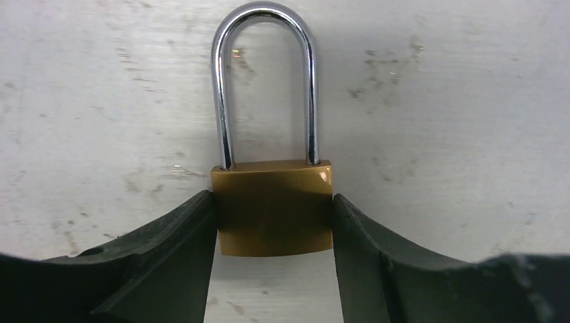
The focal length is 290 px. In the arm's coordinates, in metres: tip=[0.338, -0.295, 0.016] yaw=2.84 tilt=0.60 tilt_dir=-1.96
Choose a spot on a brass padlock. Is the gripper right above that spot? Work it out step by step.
Brass padlock: at (272, 208)
Spot straight below the gripper: (273, 198)
Error right in the picture ~ -0.001 m
Error up in the picture ~ 0.000 m
Picture right, in the arm's axes = (cos(yaw), sin(yaw)) = (cos(2.84), sin(2.84)) = (-0.955, 0.297)
Picture up, in the arm's axes = (-sin(yaw), cos(yaw)) = (-0.297, -0.955)
Move = error right * picture right + error up * picture up = -0.001 * (-0.955, 0.297) + 0.000 * (-0.297, -0.955) = (0.001, 0.000) m
Goal = tip + move = (0.338, -0.295) + (0.001, 0.000) = (0.339, -0.295) m
Length of the move = sqrt(0.001**2 + 0.000**2) = 0.001 m
Lined up (within 0.02 m)? 0.001 < 0.02, so yes
